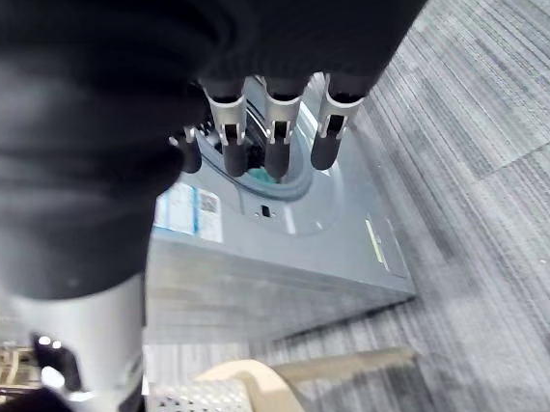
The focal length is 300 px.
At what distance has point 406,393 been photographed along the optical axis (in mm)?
547

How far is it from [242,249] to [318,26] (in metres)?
0.23

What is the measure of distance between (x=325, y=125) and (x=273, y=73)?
7.6 centimetres

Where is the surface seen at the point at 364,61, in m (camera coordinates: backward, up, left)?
(-0.078, 0.035, -0.022)

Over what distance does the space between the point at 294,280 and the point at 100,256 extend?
336 mm

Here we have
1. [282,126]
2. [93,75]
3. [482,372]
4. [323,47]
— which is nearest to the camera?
[93,75]

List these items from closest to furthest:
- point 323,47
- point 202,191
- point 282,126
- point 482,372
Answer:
point 323,47, point 282,126, point 202,191, point 482,372

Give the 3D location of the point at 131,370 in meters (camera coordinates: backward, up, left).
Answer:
(-0.088, -0.050, 0.043)

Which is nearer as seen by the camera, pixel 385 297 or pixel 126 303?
pixel 126 303

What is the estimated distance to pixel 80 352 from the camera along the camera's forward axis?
2.90 inches

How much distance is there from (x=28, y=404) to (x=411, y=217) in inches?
25.65

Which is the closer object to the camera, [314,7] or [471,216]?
[314,7]

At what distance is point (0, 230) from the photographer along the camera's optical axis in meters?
0.05

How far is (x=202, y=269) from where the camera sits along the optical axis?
11.46 inches

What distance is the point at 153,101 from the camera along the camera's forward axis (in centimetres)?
5.5

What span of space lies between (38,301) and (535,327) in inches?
24.71

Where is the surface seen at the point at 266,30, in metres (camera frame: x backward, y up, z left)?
(-0.065, 0.036, 0.002)

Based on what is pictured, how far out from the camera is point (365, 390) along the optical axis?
59.9 cm

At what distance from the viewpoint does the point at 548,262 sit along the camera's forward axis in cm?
47.3

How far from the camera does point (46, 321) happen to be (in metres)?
0.07

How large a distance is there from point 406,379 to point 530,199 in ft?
1.27

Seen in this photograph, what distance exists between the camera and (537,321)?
45.9 centimetres
